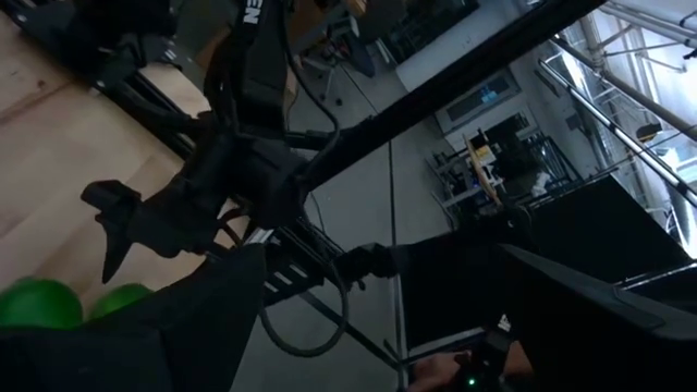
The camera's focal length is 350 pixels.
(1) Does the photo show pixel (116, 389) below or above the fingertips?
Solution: Below.
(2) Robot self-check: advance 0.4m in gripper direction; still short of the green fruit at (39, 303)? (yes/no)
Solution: No.
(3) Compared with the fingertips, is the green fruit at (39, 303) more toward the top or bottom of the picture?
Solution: Bottom.
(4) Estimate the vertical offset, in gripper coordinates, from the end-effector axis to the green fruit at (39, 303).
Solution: 0.137m down.
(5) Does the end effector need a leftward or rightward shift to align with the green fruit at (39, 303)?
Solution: Left.
